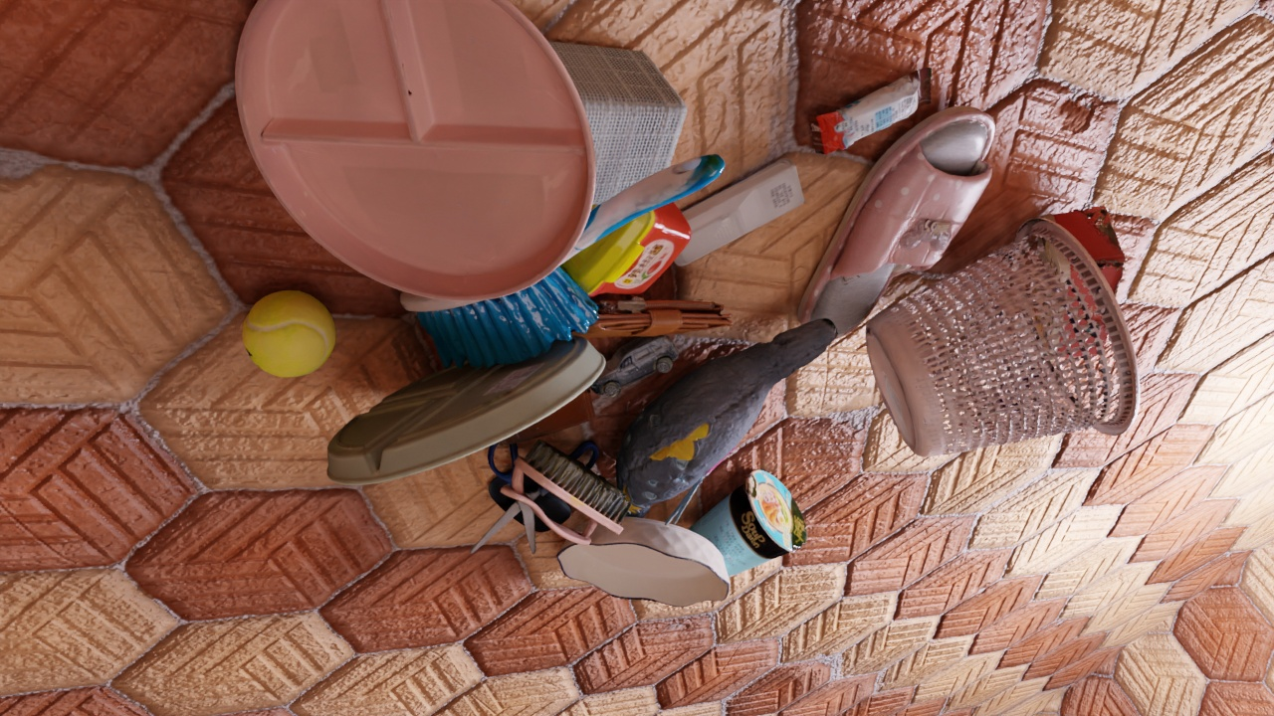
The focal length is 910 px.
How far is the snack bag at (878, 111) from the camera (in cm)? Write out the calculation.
Opposite edges: (812, 140), (930, 86)
Physical size parallel to the image plane ≈ 10.6 cm
Size in pixels = √((930 − 812)² + (140 − 86)²) = 130 px
Distance = focal length × physical size ÷ size in pixels = 910 × 10.6 ÷ 130 = 74.2 cm
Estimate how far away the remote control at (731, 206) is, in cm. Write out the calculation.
Opposite edges: (675, 260), (803, 193)
Physical size parallel to the image plane ≈ 12.3 cm
Size in pixels = √((803 − 675)² + (260 − 193)²) = 144 px
Distance = focal length × physical size ÷ size in pixels = 910 × 12.3 ÷ 144 = 77.7 cm
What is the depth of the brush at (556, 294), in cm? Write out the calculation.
Opposite edges: (411, 311), (724, 160)
Physical size parallel to the image plane ≈ 24.6 cm
Size in pixels = √((724 − 411)² + (311 − 160)²) = 348 px
Distance = focal length × physical size ÷ size in pixels = 910 × 24.6 ÷ 348 = 64.3 cm
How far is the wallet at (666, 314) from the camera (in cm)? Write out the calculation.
Opposite edges: (594, 323), (731, 322)
Physical size parallel to the image plane ≈ 11.8 cm
Size in pixels = √((731 − 594)² + (323 − 322)²) = 137 px
Distance = focal length × physical size ÷ size in pixels = 910 × 11.8 ÷ 137 = 78.4 cm
